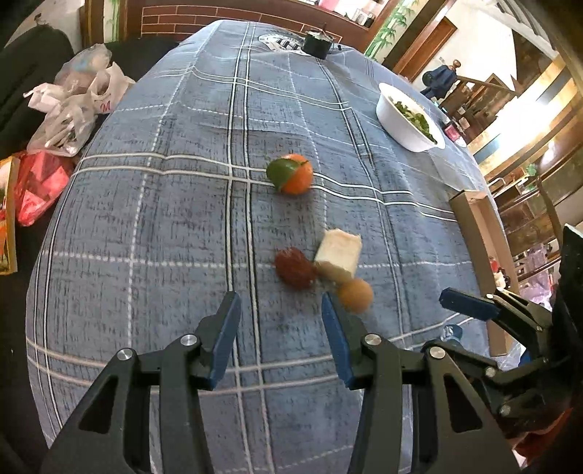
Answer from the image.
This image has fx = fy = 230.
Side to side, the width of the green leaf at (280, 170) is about 0.02m.
